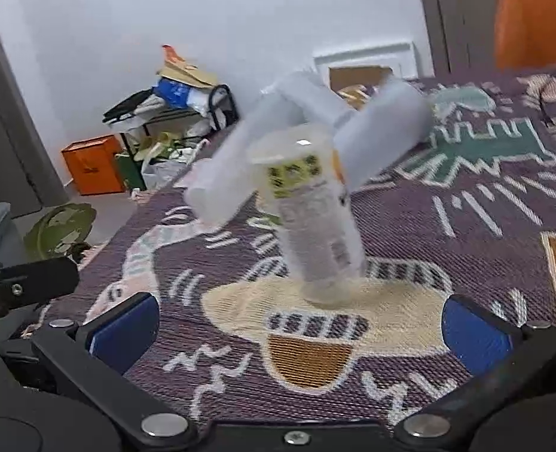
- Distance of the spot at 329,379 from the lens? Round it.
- 28 centimetres
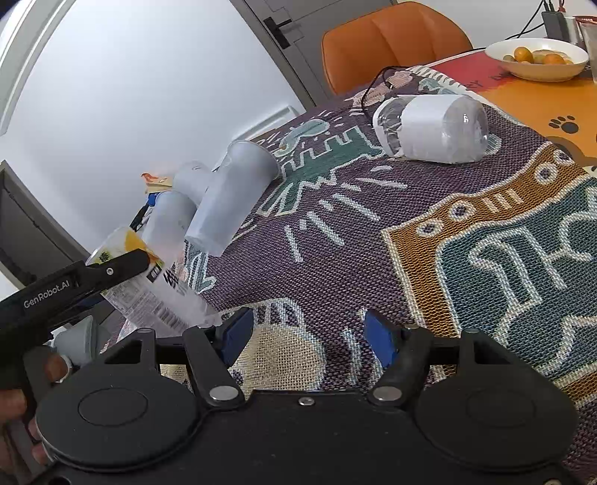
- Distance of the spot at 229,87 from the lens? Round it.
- 149 centimetres
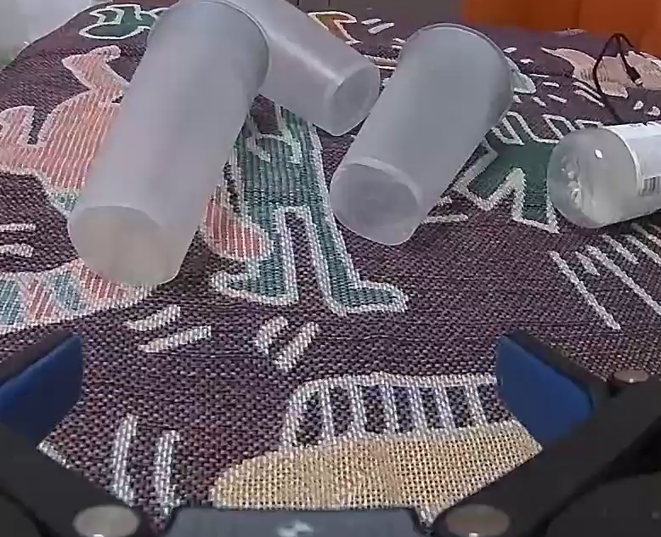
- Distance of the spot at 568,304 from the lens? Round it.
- 32 centimetres
